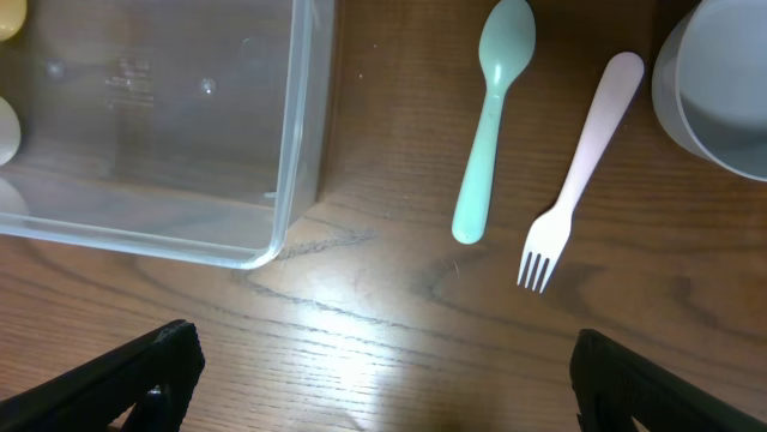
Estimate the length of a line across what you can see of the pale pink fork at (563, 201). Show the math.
Real span ≈ 16.2 cm
Edges: (524, 287), (632, 52)
Span in pixels = √((632 - 524)² + (287 - 52)²) = 259 px
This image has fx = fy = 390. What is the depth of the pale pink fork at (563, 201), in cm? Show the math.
Depth = focal length · real span / span in pixels = 390 · 16.2 / 259 = 24.4 cm
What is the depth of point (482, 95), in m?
0.254
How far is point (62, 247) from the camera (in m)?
0.308
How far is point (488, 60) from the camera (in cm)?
24.3
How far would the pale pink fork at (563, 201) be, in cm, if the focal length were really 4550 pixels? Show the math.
Depth = focal length · real span / span in pixels = 4550 · 16.2 / 259 = 284.6 cm
